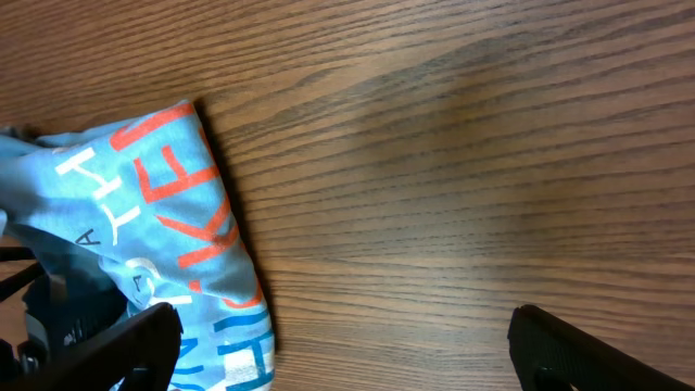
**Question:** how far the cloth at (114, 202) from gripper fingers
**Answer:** Close to 7.8 in.

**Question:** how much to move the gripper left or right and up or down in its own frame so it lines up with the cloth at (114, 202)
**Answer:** Shift 5.8 in left and 1.1 in down.

